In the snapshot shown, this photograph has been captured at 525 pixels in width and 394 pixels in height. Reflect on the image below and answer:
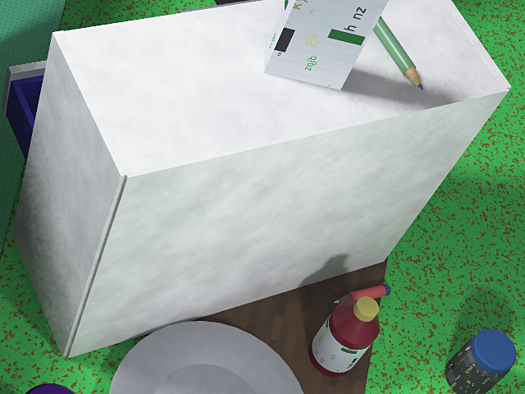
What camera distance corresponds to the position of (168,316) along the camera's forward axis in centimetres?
141.1

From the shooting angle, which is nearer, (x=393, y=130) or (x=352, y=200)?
(x=393, y=130)

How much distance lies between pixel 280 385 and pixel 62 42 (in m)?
0.557

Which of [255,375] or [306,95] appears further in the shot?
[255,375]

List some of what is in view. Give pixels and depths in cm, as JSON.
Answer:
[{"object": "marker", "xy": [368, 291], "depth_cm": 155.2}, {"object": "bottle", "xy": [344, 336], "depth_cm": 139.6}]

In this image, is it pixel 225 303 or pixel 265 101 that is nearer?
pixel 265 101

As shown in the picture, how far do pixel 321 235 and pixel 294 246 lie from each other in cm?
4.1

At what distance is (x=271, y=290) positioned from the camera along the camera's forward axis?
1500mm

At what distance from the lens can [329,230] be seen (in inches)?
55.61

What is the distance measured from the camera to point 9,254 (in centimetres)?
143.9

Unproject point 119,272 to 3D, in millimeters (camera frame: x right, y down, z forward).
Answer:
(-164, 87, 1234)

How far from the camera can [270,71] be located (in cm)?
119.5

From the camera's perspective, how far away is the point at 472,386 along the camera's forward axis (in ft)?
4.874

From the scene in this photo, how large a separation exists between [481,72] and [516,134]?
1.908 feet

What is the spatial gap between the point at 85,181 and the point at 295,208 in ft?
0.911

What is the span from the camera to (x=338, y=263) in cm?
153.3

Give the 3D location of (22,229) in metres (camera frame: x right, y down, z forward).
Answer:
(-0.312, 0.042, 1.405)

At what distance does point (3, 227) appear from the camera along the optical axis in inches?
99.83
